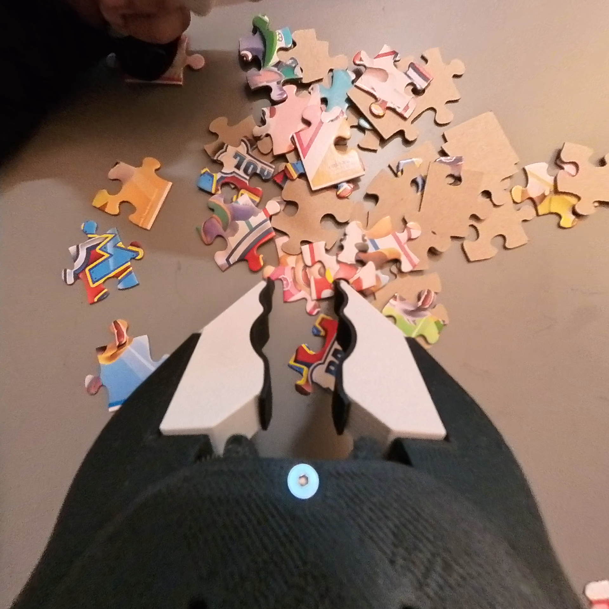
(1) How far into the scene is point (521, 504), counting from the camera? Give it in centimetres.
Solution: 5 centimetres.
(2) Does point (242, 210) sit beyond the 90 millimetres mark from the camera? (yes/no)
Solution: Yes.
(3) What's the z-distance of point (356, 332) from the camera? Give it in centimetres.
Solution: 9 centimetres.
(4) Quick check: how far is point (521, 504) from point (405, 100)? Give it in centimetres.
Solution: 20 centimetres.
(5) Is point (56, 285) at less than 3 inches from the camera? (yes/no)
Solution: No.
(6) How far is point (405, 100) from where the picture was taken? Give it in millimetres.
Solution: 160 millimetres.
